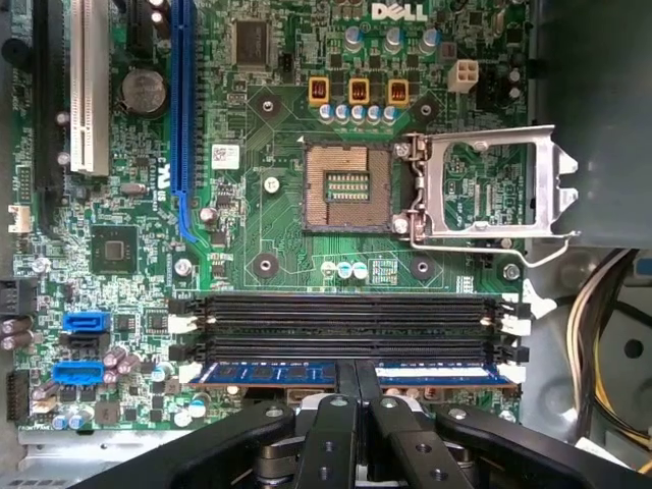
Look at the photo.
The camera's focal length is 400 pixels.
1. Treated as a south-up map, would the ram lie to the south of the open socket?
no
2. Reading the picture downward from its upper edge, which comes last, the open socket or the ram?
the ram
